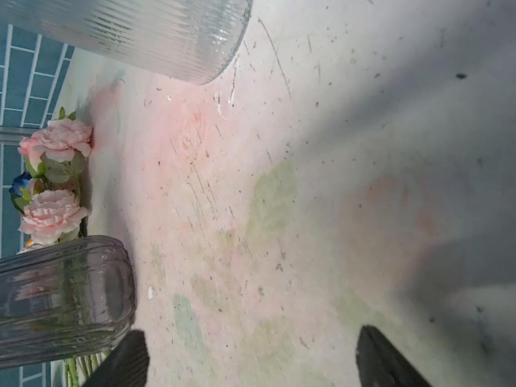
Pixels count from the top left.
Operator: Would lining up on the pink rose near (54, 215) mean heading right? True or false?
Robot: False.
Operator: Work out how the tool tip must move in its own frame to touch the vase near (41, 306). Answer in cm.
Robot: 17.5 left / 13.1 down / 12.0 forward
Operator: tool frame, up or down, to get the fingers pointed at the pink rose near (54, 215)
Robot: down
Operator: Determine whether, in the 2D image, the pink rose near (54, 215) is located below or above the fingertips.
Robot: Above.
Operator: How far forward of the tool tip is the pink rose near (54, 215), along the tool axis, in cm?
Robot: 25.6
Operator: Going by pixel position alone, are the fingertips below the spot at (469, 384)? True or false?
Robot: False.
